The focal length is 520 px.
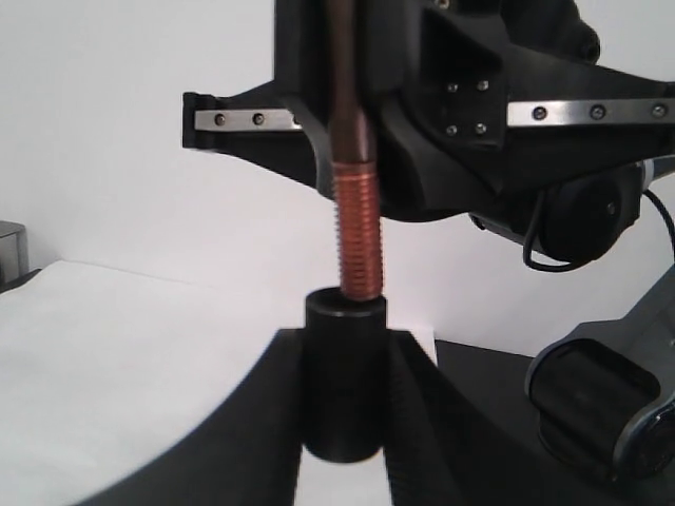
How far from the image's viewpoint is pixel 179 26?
615 mm

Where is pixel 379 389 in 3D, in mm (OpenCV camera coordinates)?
(8, 32, 106)

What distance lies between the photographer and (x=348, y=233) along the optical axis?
0.349ft

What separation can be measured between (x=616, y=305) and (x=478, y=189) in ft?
2.023

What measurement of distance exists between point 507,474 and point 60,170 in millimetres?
756

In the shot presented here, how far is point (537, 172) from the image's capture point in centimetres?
15.6

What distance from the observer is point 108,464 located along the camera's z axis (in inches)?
17.49

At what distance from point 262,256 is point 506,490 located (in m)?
0.649

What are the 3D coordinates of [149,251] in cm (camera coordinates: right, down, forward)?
(-26.1, 2.9, 72.3)

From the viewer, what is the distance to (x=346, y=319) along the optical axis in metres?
0.101

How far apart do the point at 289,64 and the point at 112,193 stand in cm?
67.7

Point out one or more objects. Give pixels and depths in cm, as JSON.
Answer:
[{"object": "short black sleeve", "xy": [345, 373], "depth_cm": 10.2}]

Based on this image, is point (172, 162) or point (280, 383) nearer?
point (280, 383)

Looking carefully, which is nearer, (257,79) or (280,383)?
(280,383)

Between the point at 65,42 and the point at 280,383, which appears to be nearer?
the point at 280,383

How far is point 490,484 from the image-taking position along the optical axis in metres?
0.063

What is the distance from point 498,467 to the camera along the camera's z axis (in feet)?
0.220

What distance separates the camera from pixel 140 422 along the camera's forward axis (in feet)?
1.624
